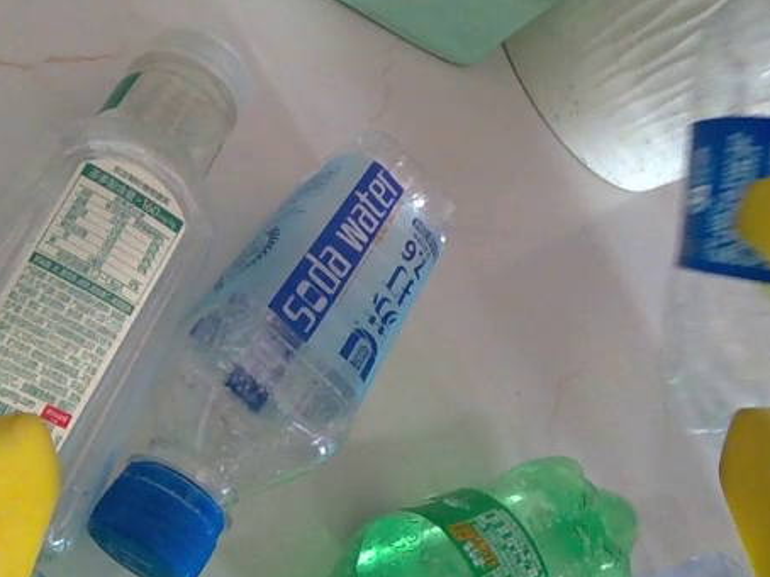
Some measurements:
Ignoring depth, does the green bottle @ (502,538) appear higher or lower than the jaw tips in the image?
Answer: lower
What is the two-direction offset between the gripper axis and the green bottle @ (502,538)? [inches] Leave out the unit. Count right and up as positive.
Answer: 1.5, -4.6
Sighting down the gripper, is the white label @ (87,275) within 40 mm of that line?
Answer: no
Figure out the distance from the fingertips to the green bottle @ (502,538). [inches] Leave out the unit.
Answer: 5.7
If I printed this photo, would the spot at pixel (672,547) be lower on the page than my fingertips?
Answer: yes
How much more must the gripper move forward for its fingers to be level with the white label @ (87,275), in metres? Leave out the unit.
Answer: 0.064
